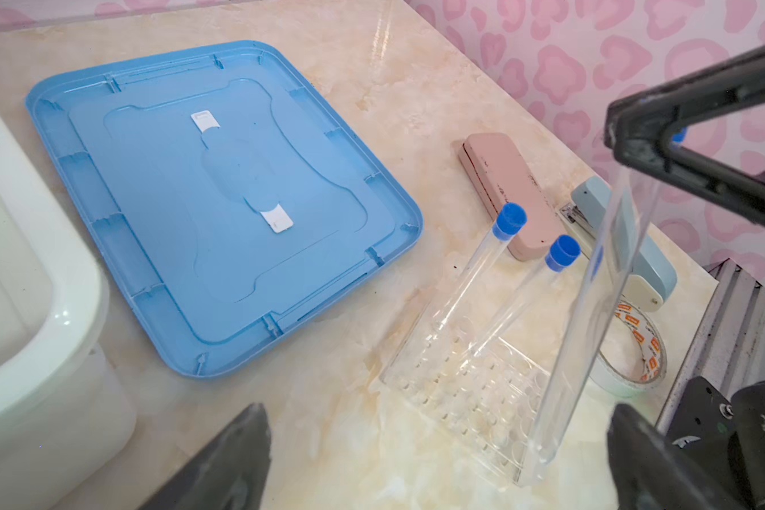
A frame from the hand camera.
Do you know how far the fingertips are from the pink case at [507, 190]? No need to be exact. Don't use digits.
three hundred sixty-one millimetres
The tape roll: nearer than 200 millimetres to the end effector's fingertips?
no
Is the gripper more to the left than the grey stapler is?
yes
How far is it, along the gripper's heading, from the fingertips to the grey stapler? No need to be exact. Don't use digits.
two hundred seventy-three millimetres
